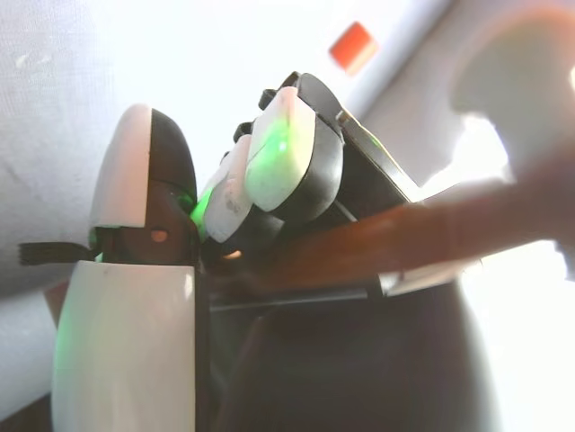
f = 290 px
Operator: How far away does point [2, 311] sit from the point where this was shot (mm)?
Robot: Approx. 218mm
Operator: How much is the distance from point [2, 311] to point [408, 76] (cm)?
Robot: Approx. 44.9cm
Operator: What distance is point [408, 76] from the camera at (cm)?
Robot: Approx. 34.4cm
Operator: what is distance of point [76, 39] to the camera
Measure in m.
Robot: Approx. 0.102m
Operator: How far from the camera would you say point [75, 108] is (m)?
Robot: Approx. 0.124m
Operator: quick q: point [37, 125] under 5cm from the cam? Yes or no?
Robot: No
